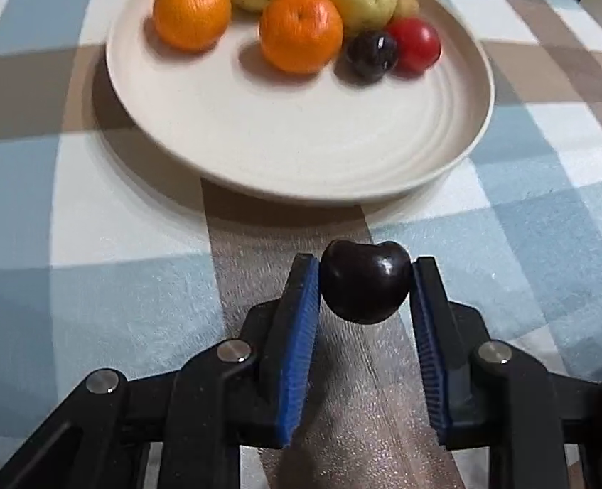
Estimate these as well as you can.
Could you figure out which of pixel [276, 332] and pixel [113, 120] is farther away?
pixel [113, 120]
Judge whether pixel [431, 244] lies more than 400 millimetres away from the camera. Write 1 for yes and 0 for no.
0
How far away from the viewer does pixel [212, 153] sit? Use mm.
202
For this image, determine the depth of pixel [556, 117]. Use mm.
273
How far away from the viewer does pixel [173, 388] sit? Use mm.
77
